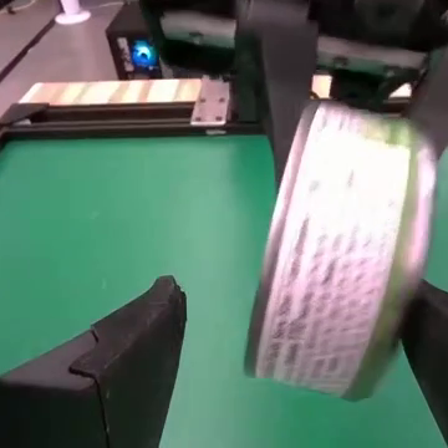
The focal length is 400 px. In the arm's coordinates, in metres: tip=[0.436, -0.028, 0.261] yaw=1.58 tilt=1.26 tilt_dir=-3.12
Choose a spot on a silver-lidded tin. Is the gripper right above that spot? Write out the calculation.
Silver-lidded tin: pixel (346, 248)
Going straight down, the gripper lands at: (290, 298)
Error right in the picture ≈ 0.012 m
Error up in the picture ≈ -0.007 m (as if seen from straight overhead; perspective puts the point's pixel above the landing spot)
Picture right, in the arm's axes = (cos(yaw), sin(yaw)) = (cos(1.58), sin(1.58)) = (-0.009, 1.000)
Picture up, in the arm's axes = (-sin(yaw), cos(yaw)) = (-1.000, -0.009)
Move = error right * picture right + error up * picture up = 0.012 * (-0.009, 1.000) + (-0.007) * (-1.000, -0.009) = (0.007, 0.012) m
New position = tip + move = (0.436, -0.028) + (0.007, 0.012) = (0.443, -0.016) m
Distance to move = sqrt(0.007^2 + 0.012^2) = 0.014 m
Lined up (within 0.02 m)? 0.014 < 0.02, so yes
